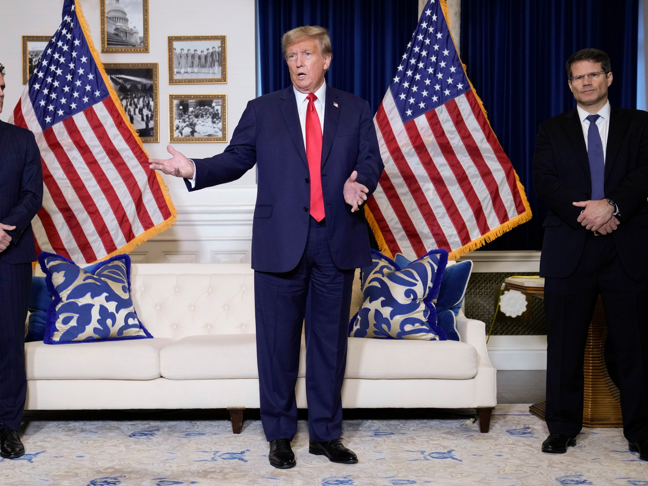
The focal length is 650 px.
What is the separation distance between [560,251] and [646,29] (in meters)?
3.02

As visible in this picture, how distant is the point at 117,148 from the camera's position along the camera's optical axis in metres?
3.68

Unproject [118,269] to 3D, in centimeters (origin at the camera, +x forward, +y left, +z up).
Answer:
(326, 104, -14)

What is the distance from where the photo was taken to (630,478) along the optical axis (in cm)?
232

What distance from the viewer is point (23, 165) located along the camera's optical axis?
267 cm

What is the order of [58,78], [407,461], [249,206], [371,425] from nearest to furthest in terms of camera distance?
[407,461] < [371,425] < [58,78] < [249,206]

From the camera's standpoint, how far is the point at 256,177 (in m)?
4.63

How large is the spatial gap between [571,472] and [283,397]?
3.54ft

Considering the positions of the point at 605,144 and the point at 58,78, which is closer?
the point at 605,144

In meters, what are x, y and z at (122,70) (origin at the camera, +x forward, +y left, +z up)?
(4.53, 1.42, 1.21)

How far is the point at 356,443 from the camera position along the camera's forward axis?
2.73 meters

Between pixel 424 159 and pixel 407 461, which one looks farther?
pixel 424 159

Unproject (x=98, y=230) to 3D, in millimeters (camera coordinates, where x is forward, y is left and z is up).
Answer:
(3677, 1293, 72)

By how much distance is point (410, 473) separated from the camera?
2.37m

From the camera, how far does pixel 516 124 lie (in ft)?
15.2

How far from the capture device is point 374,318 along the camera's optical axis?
3.11 metres

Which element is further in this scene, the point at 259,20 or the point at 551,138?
the point at 259,20

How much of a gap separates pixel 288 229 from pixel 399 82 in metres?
1.87

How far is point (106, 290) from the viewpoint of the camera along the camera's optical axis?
3.11 meters

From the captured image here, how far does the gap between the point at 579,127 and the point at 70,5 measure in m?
2.85

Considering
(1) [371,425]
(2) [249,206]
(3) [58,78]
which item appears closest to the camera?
(1) [371,425]

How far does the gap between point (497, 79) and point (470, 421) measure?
257cm

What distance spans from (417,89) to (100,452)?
8.63ft
